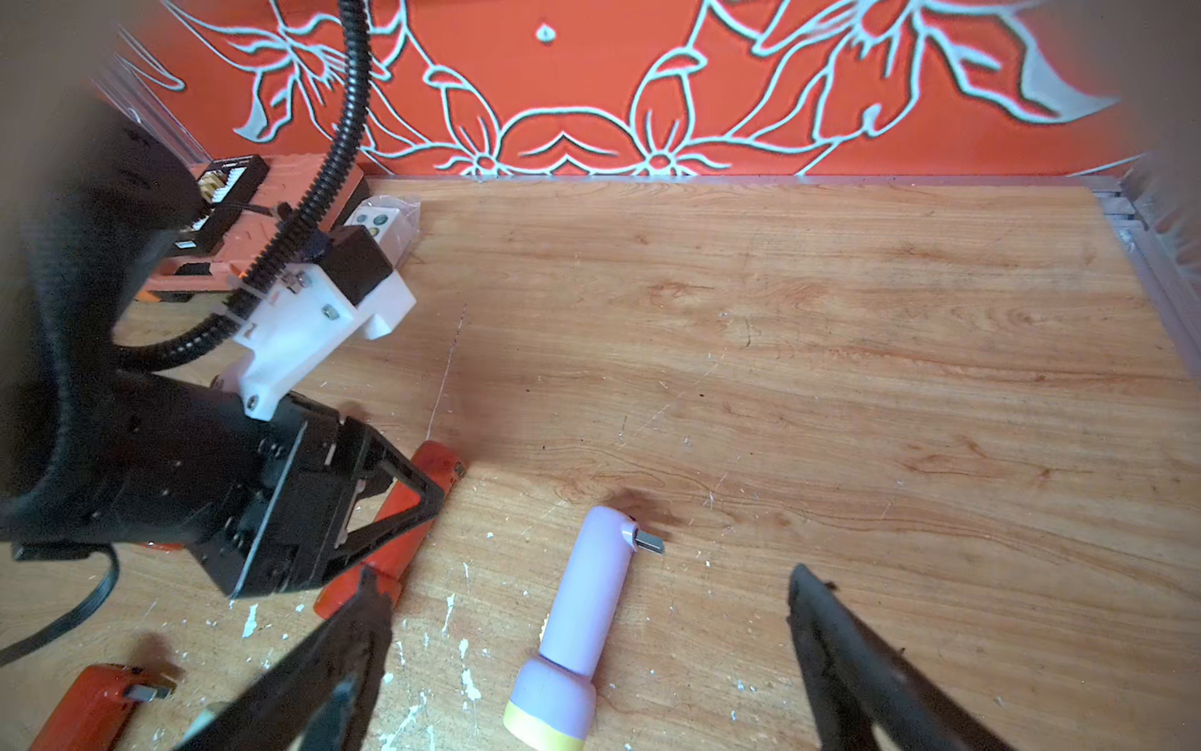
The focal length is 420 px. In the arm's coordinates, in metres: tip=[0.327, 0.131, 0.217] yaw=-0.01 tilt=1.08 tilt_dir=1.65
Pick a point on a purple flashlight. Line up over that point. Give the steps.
Purple flashlight: pixel (587, 598)
Where the gripper would land: (641, 656)
Error right in the image ≈ -0.028 m
Error up in the image ≈ 0.026 m
Image right, in the arm's axes = (cos(yaw), sin(yaw)) = (cos(-0.01), sin(-0.01)) = (1.000, -0.010)
Image up, in the arm's axes = (-sin(yaw), cos(yaw)) = (0.010, 1.000)
Move = error right * image right + error up * image up = -0.028 * (1.000, -0.010) + 0.026 * (0.010, 1.000) = (-0.028, 0.026) m
Goal = tip + move = (0.327, 0.131) + (-0.028, 0.026) = (0.299, 0.157) m
Distance to move = sqrt((-0.028)^2 + 0.026^2) = 0.038 m
Lined up before the move (within 0.02 m)? 0.038 >= 0.02, so no
